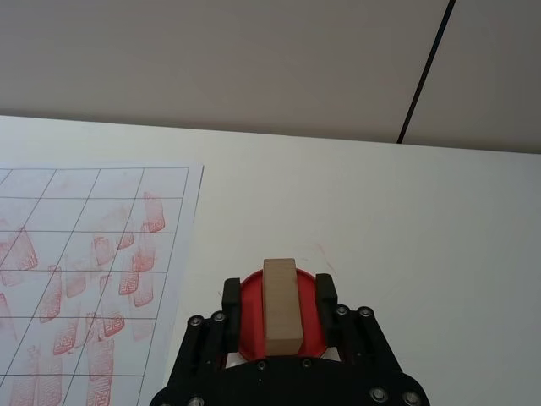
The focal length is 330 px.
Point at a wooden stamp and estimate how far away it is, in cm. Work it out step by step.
Position in the image: (282, 315)
Endpoints: (264, 307), (299, 305)
Span in pixels = sqrt((299 - 264)**2 + (307 - 305)**2) = 35 px
Physical span ~ 1.7 cm
Distance = focal length * physical span / span in pixels = 330 * 1.7 / 35 = 16.0 cm
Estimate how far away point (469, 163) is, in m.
0.281
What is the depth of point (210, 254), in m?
0.240
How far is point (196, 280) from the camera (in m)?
0.229
